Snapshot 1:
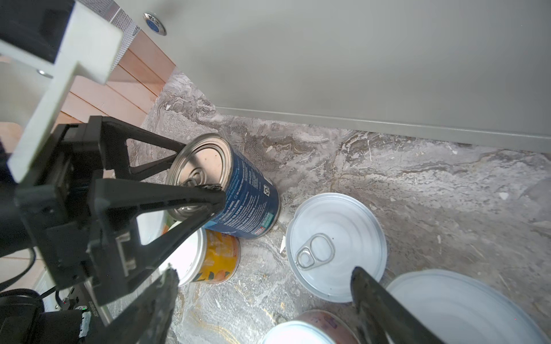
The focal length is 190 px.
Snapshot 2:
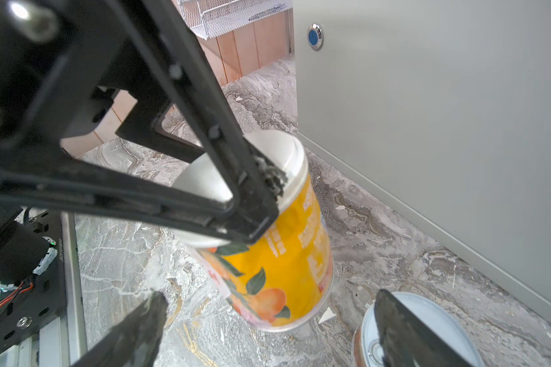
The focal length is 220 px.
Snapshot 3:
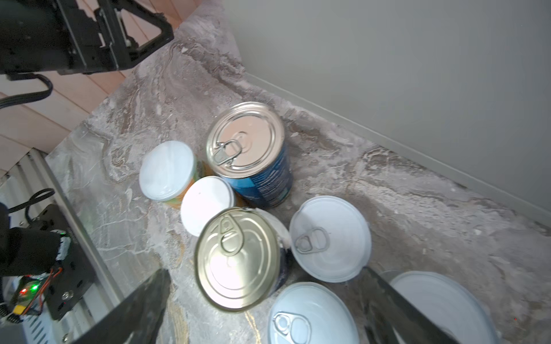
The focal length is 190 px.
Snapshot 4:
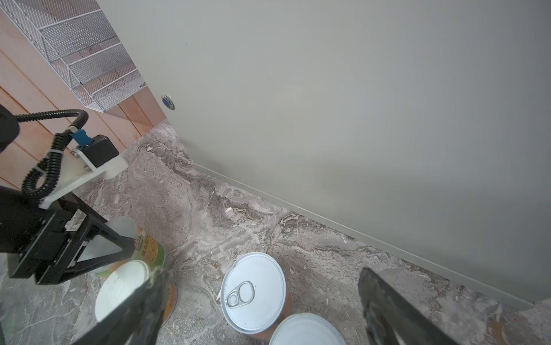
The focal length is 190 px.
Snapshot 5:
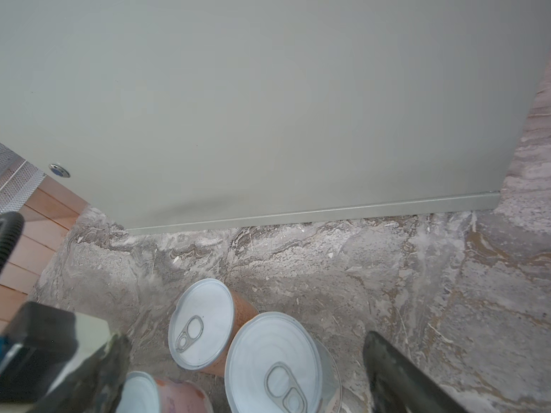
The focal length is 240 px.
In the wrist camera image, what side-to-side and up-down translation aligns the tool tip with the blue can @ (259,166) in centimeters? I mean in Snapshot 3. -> Left 0.1 cm, up 0.6 cm
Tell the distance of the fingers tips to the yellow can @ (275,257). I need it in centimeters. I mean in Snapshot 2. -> 2.6 cm
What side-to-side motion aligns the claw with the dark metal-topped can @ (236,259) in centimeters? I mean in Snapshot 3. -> Left 1.8 cm
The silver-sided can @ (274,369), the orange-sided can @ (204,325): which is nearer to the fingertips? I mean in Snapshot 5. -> The silver-sided can
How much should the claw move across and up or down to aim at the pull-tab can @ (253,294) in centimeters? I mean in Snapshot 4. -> Left 0.8 cm, down 12.3 cm
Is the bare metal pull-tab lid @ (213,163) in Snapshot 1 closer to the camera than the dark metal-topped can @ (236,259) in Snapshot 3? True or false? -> False
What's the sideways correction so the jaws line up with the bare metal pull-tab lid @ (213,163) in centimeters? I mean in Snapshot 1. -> Left 4.3 cm
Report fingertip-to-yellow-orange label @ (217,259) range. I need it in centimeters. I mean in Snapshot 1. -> 13.8 cm
